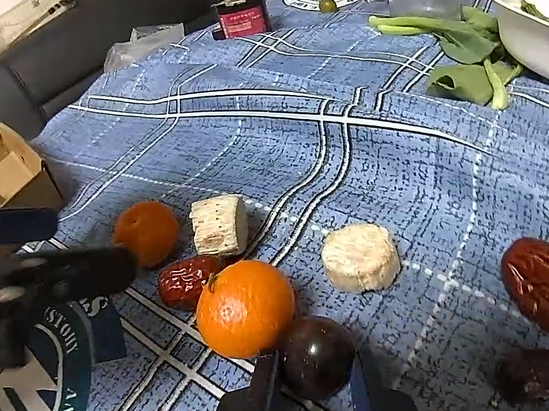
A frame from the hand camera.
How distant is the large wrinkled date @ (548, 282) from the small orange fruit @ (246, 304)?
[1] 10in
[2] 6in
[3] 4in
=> 3
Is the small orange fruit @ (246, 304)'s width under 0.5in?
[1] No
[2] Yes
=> 1
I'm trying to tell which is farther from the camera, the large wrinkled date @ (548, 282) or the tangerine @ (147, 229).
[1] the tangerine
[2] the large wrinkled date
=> 1
